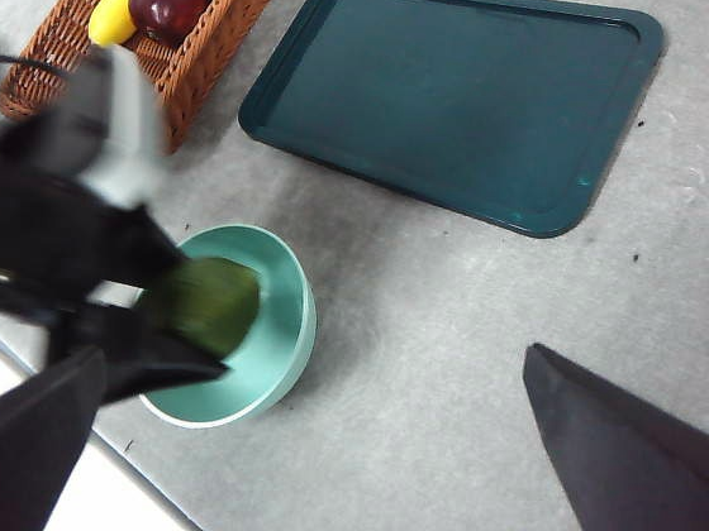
- How far in front of the tool tip does the wicker basket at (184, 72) sit along the gripper's pointing direction, ignoring sideways offset, in centimetres?
- 33.4 centimetres.
- Distance and direction, both horizontal and vertical, from the gripper's aim to the wicker basket, in centimetres?
- Left by 9.7 centimetres / up by 2.5 centimetres.
- need to line the fingers up with the teal bowl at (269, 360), which way, left or right?
- Left.
- Sideways adjustment for the dark teal tray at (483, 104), in centimetres?
- Right by 11.2 centimetres.
- What's the forward offset of the dark teal tray from the fingertips along the tool axis, in centimetres?
- 27.8 centimetres.
- Tell me the distance from the viewpoint to the teal bowl. Answer in centimetres.
- 35.1 centimetres.
